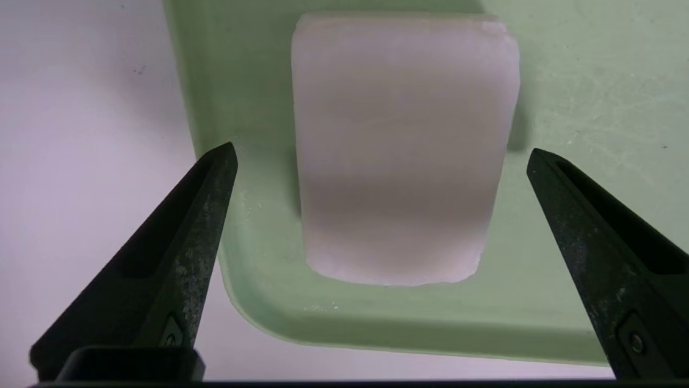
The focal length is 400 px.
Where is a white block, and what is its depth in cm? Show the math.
Location: (400, 143)
Edge pixels: (296, 149), (506, 149)
Size in pixels = 506 - 296 = 210 px
Physical size ≈ 5.9 cm
Distance = focal length · physical size / size in pixels = 400 · 5.9 / 210 = 11.2 cm
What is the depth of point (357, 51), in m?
0.10
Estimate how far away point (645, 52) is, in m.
0.12
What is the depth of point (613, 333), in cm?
8.4
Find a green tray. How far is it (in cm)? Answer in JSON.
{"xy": [632, 70], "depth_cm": 12.0}
